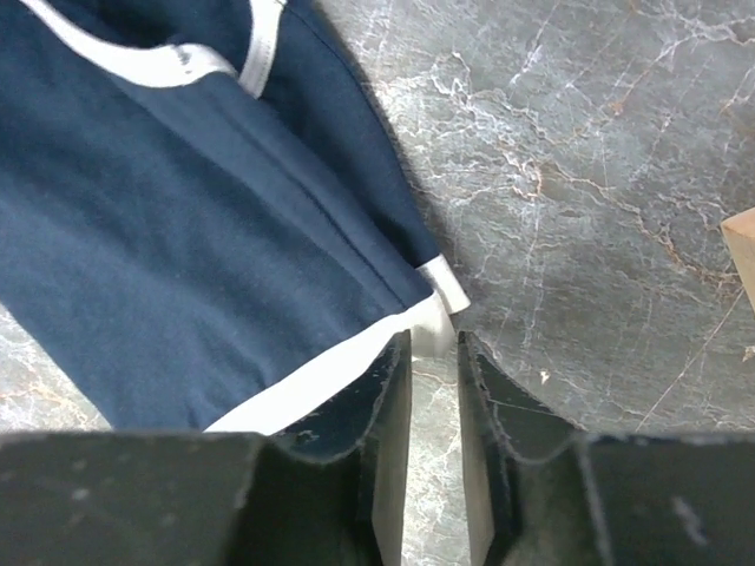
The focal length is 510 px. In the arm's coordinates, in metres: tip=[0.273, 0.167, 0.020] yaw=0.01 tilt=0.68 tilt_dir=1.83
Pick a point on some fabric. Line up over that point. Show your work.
Fabric: at (183, 223)
Spot straight below the gripper: (438, 336)
Offset right in the picture ≈ -0.083 m
Offset up in the picture ≈ 0.033 m
Picture right, in the arm's axes = (cos(yaw), sin(yaw)) = (cos(0.01), sin(0.01)) = (1.000, 0.010)
Picture up, in the arm's axes = (-sin(yaw), cos(yaw)) = (-0.010, 1.000)
Move = offset right × picture right + offset up × picture up = -0.083 × (1.000, 0.010) + 0.033 × (-0.010, 1.000) = (-0.083, 0.032) m
Target = tip + move = (0.273, 0.167) + (-0.083, 0.032) = (0.190, 0.199) m
Distance to move = √((-0.083)² + 0.032²) = 0.089 m
Lined up before moving (within 0.02 m)? 0.089 ≥ 0.02, so no
